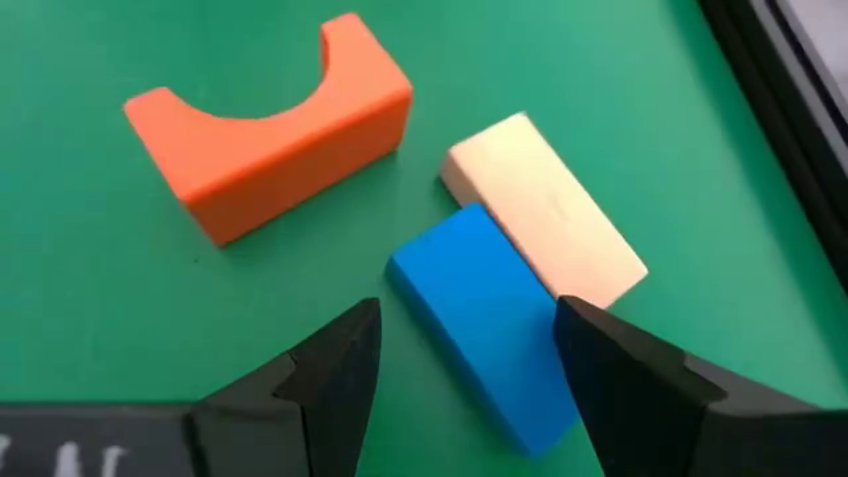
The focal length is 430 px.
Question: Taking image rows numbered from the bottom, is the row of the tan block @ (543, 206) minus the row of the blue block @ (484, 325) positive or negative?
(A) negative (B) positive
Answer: (B) positive

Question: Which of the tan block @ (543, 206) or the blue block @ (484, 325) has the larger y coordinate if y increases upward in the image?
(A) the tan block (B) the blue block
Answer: (A) the tan block

